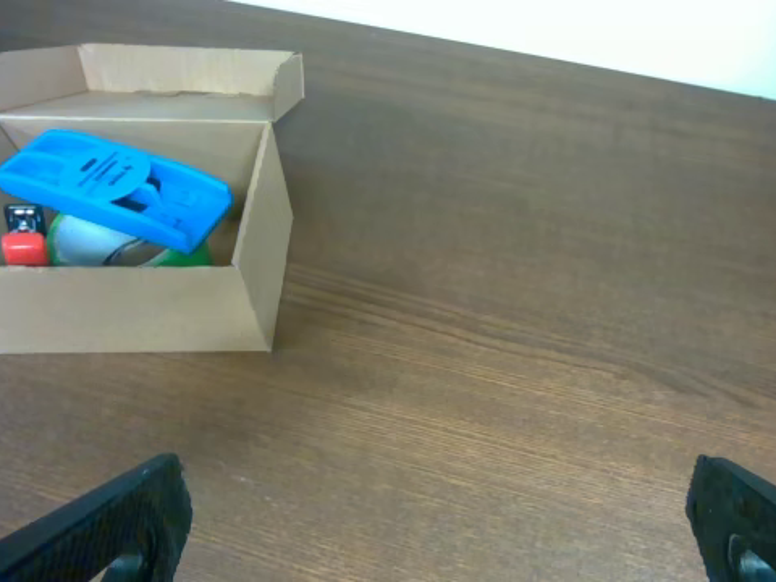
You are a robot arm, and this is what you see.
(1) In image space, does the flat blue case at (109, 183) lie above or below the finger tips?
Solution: In the photo, the flat blue case at (109, 183) is above the finger tips.
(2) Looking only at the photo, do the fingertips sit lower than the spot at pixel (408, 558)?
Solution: No.
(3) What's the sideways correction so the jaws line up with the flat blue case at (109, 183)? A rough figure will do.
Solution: Best guess: 21cm left.
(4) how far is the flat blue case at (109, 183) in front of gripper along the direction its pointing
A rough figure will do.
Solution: That'd be 25cm.
